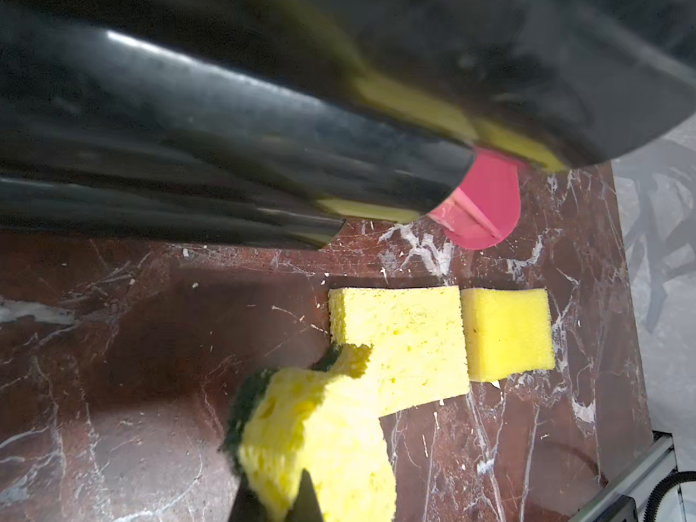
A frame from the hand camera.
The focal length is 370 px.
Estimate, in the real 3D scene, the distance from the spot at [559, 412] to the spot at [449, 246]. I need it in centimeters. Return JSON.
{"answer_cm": 23.0}
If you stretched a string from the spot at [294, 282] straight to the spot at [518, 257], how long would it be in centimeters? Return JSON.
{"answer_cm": 28.2}
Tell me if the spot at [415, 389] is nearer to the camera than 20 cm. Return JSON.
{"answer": false}
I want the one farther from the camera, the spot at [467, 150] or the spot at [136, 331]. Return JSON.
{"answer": "spot at [136, 331]"}
